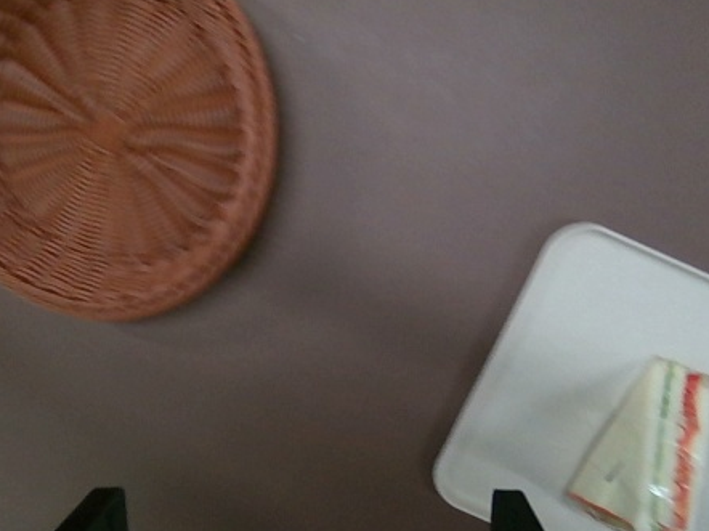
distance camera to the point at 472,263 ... 49.7 centimeters
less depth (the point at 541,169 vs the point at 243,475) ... The point at 541,169
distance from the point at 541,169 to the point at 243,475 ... 36.7 centimeters
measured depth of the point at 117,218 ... 52.0 centimeters
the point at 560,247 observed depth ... 48.5 centimeters
